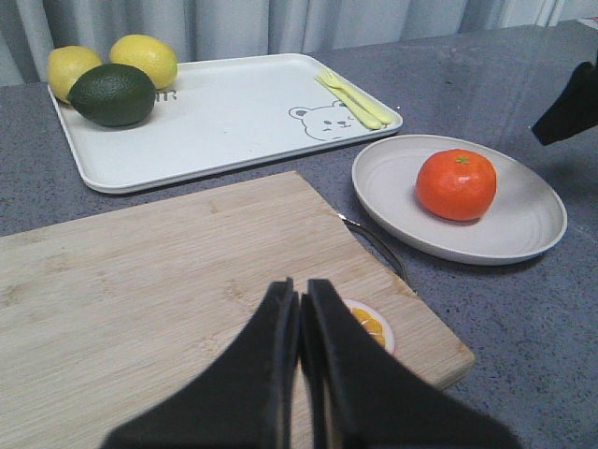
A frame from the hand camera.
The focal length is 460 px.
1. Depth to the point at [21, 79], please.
59.0 centimeters
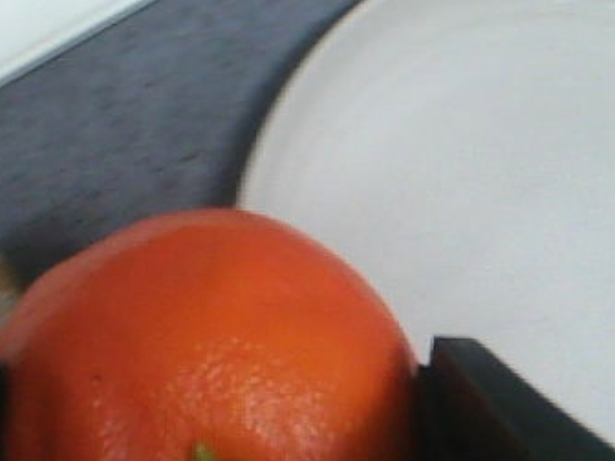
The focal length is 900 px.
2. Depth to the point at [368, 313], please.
12.0 centimeters
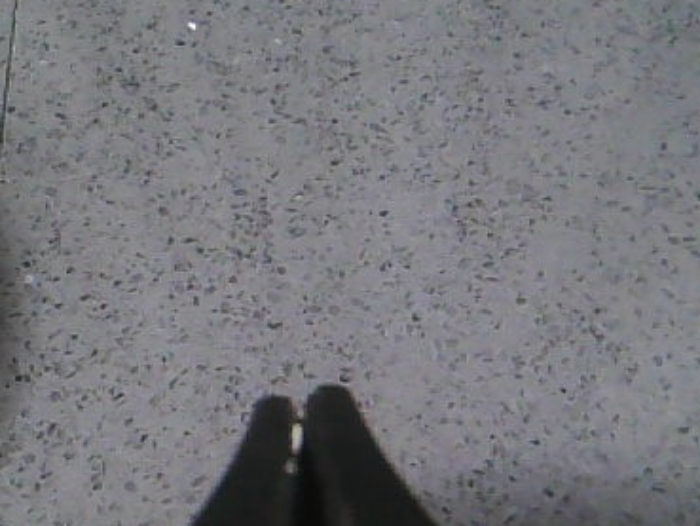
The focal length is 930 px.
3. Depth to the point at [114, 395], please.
25.6 centimeters
